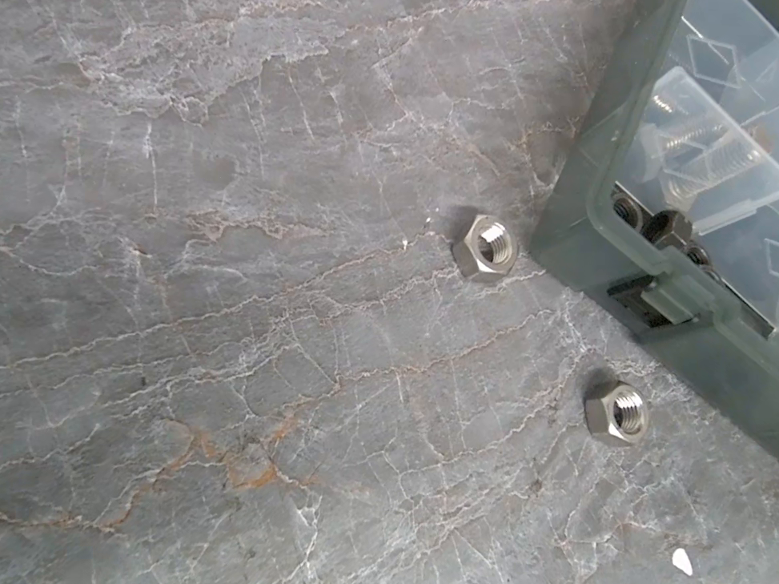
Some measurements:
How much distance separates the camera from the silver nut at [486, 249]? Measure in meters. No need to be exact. 0.23
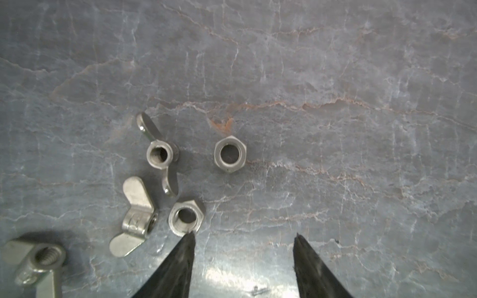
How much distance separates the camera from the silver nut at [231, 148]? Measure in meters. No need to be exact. 0.13
